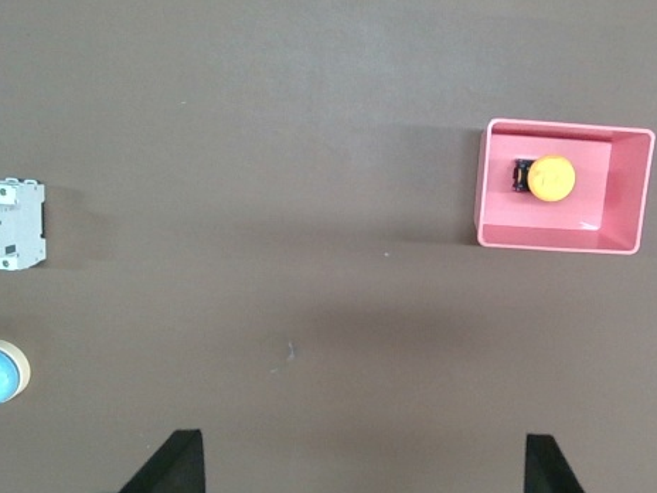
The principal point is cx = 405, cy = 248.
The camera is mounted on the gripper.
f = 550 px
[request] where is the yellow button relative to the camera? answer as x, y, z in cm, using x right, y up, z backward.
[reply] (12.1, 6.1, -45.3)
